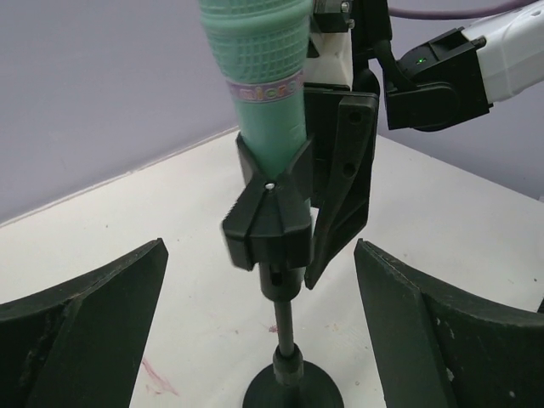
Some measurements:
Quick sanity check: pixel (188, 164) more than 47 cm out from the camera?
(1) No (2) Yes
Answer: (2)
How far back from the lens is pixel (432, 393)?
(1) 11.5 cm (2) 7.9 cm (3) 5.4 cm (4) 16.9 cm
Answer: (2)
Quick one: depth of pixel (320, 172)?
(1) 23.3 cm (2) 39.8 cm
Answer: (1)
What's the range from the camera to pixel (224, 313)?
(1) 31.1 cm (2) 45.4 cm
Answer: (2)
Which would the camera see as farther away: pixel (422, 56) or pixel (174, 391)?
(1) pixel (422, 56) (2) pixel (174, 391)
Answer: (2)
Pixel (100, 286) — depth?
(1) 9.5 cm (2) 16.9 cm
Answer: (1)
